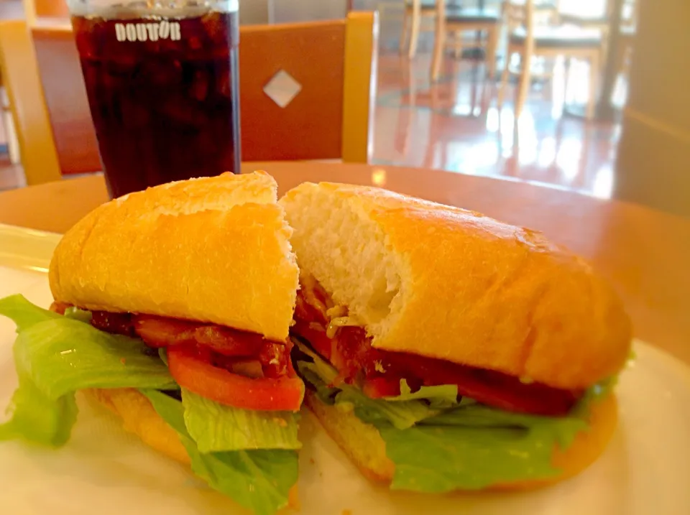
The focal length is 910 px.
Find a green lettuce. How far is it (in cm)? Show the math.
Position in the image: (455, 435)
Edge pixels: (306, 379), (565, 448)
Span in the image = √((565 − 306)² + (448 − 379)²) = 268 px
Real span ≈ 7.7 cm
Depth = focal length × real span / span in the image = 910 × 7.7 / 268 = 26.1 cm
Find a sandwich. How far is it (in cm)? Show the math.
Position in the image: (449, 341)
Edge pixels: (291, 240), (607, 442)
Span in the image = √((607 − 291)² + (442 − 240)²) = 375 px
Real span ≈ 11.0 cm
Depth = focal length × real span / span in the image = 910 × 11.0 / 375 = 26.7 cm
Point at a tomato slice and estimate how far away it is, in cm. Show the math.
Position in the image: (233, 383)
Edge pixels: (169, 366), (301, 404)
Span in the image = √((301 − 169)² + (404 − 366)²) = 137 px
Real span ≈ 4.1 cm
Depth = focal length × real span / span in the image = 910 × 4.1 / 137 = 27.2 cm
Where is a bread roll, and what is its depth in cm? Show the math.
Position in the image: (458, 284)
Edge pixels: (288, 217), (627, 353)
Span in the image = √((627 − 288)² + (353 − 217)²) = 365 px
Real span ≈ 10.7 cm
Depth = focal length × real span / span in the image = 910 × 10.7 / 365 = 26.7 cm
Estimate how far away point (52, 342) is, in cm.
28.2
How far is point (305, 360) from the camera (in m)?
0.302
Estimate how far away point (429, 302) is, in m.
0.261
